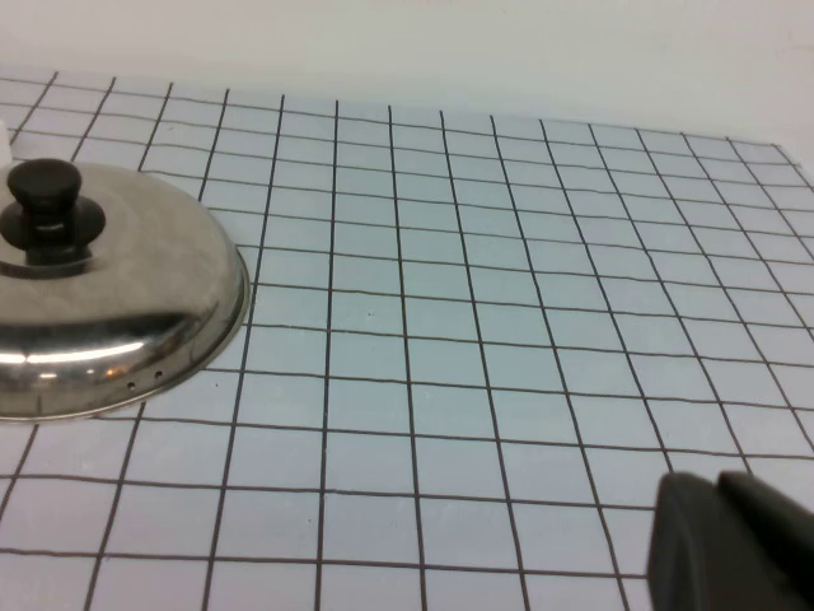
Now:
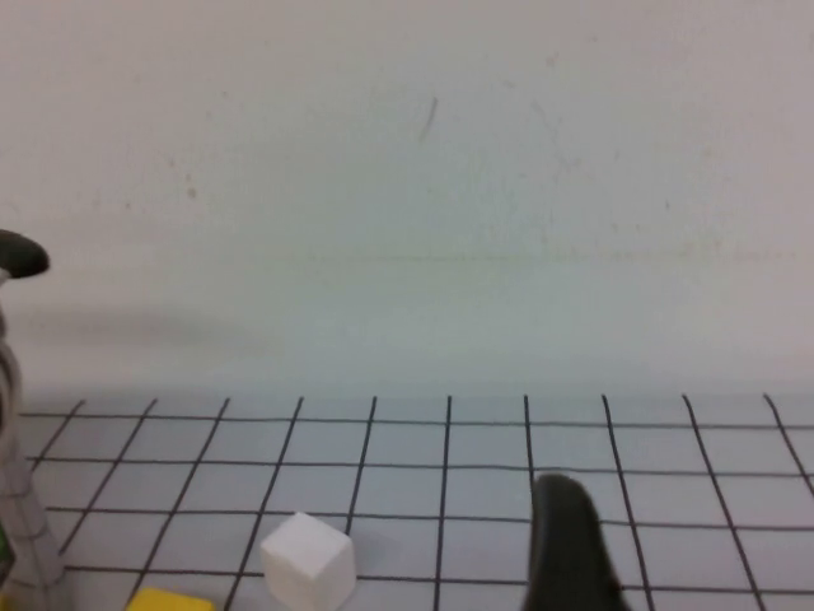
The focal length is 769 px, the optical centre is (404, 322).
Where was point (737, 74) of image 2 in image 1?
out of view
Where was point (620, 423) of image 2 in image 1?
[234, 98]
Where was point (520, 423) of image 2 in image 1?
[162, 90]
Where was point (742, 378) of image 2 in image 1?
[327, 81]
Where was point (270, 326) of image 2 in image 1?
out of view
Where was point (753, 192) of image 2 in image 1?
out of view
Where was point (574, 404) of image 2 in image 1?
[207, 85]
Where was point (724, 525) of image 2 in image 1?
[271, 152]
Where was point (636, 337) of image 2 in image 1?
[253, 39]
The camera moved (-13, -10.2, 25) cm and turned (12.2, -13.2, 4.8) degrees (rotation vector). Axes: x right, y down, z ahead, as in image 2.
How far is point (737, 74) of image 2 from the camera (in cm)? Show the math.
Same point in image 1: out of view, so can't triangulate
Depth by eye ~ 41.2 cm
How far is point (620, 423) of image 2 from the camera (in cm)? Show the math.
Same point in image 1: (234, 98)
Lens distortion: small
With the camera's turn undone = (234, 98) rotated by (-12.2, 13.2, -4.8) degrees = (407, 278)
Shift in x = 407 - 620 = -213 px
Pixels from centre = 407 - 404 = 3 px
Depth = (focal length * move right - pixels from centre * move ahead) / shift = (769 * (-13) - 3 * 25) / (-213) = (-9997 - 75) / (-213) = -10072 / (-213) = 47.3 cm
